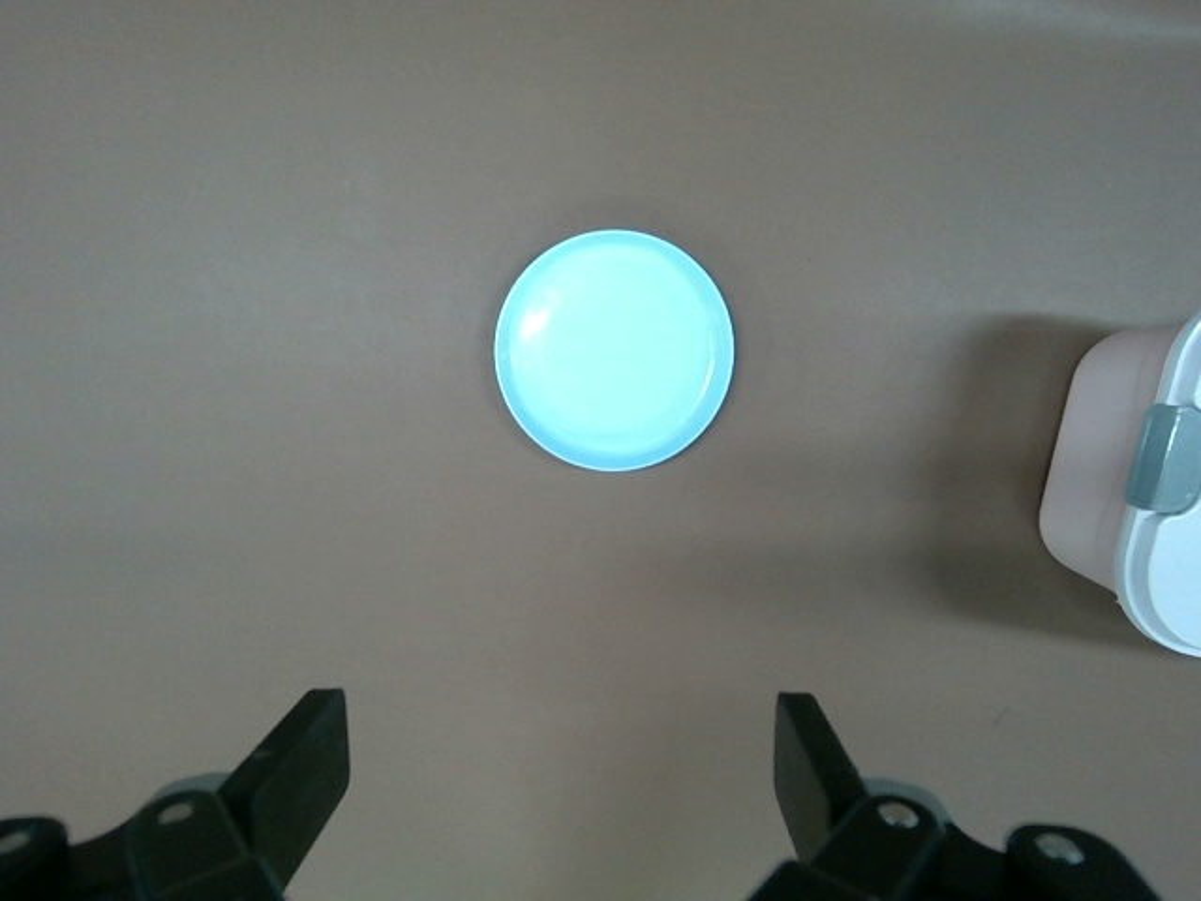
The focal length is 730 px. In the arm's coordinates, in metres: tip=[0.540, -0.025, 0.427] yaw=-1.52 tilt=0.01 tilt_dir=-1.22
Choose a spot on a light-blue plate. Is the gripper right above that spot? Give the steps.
Light-blue plate: pixel (614, 333)
Spot straight below the gripper: (591, 489)
Gap right in the image ≈ 0.021 m
Gap up in the image ≈ 0.125 m
Image right, in the arm's axes = (cos(yaw), sin(yaw)) = (cos(-1.52), sin(-1.52)) = (0.051, -0.999)
Image up, in the arm's axes = (-sin(yaw), cos(yaw)) = (0.999, 0.051)
Move = gap right × image right + gap up × image up = 0.021 × (0.051, -0.999) + 0.125 × (0.999, 0.051) = (0.126, -0.015) m
Goal = tip + move = (0.540, -0.025) + (0.126, -0.015) = (0.666, -0.040) m
Length of the move = √(0.126² + (-0.015)²) = 0.127 m
Lined up (within 0.02 m)? 0.127 ≥ 0.02, so no
